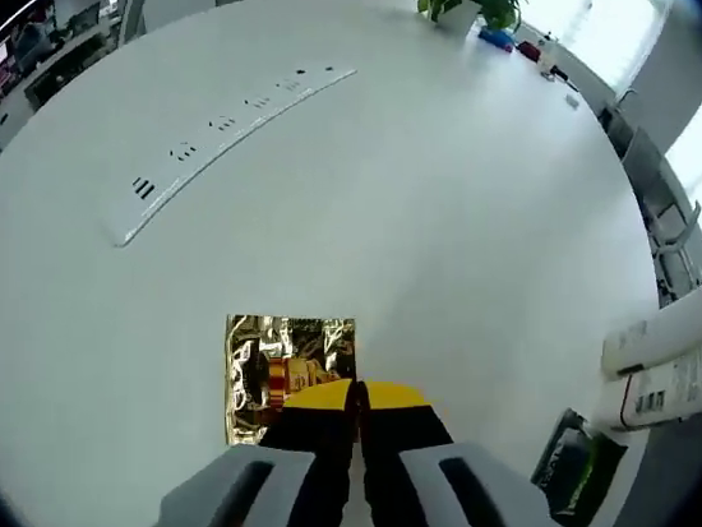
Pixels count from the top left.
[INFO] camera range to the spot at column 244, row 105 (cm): 20
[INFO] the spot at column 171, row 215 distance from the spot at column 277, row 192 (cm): 7
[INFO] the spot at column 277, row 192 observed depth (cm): 17
